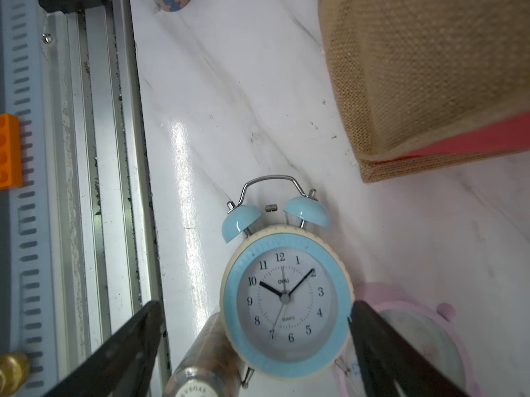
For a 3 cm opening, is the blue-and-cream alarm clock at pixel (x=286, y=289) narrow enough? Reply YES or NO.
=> NO
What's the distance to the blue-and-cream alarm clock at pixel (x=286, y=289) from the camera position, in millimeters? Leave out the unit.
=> 144
